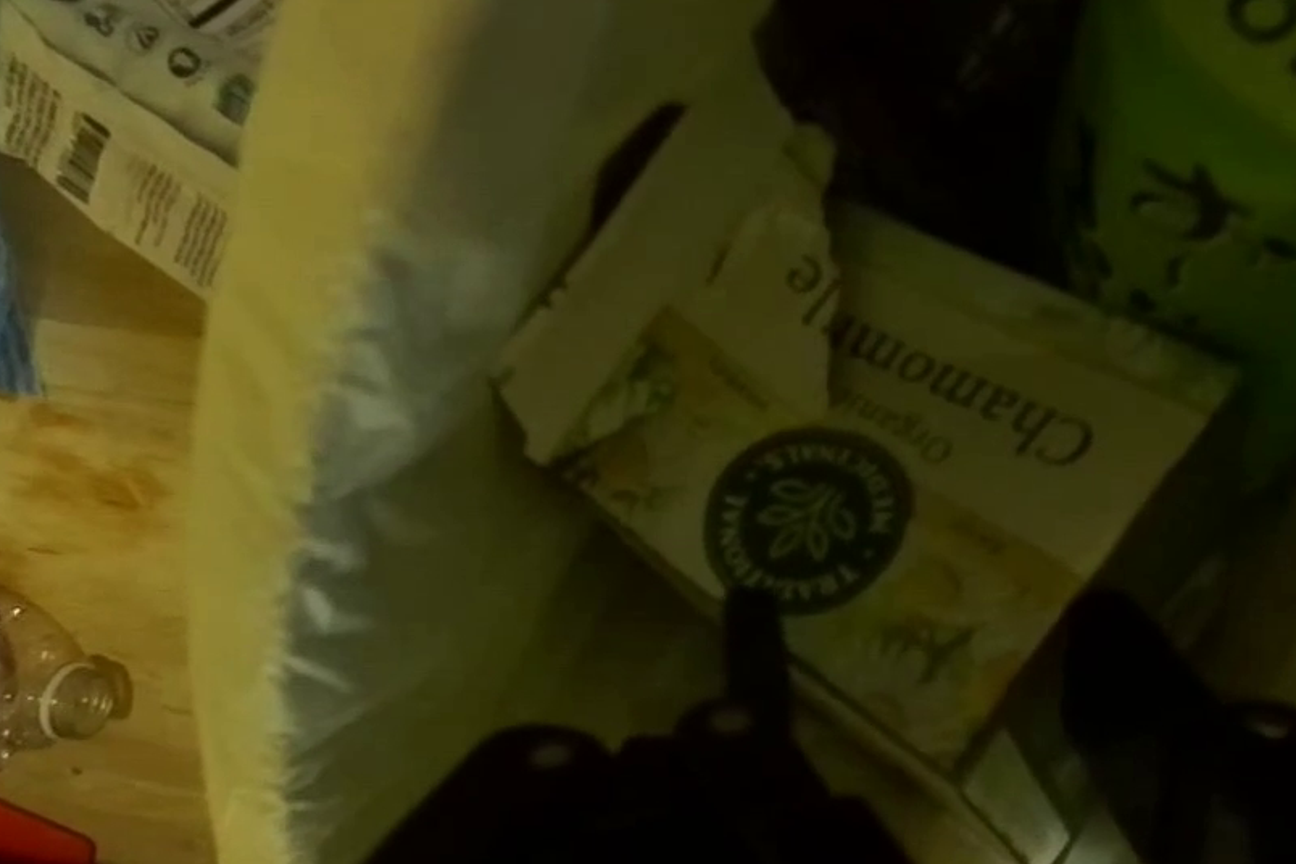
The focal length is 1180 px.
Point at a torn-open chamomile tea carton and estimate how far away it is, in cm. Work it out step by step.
Pixel: (866, 429)
Edge pixels: (606, 224), (1086, 585)
Size in pixels = √((1086 - 606)² + (585 - 224)²) = 601 px
Actual size ≈ 7.6 cm
Distance from the camera = focal length × actual size / size in pixels = 1180 × 7.6 / 601 = 14.9 cm
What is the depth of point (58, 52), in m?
0.268
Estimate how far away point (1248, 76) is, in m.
0.113
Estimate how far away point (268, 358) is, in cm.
11.2
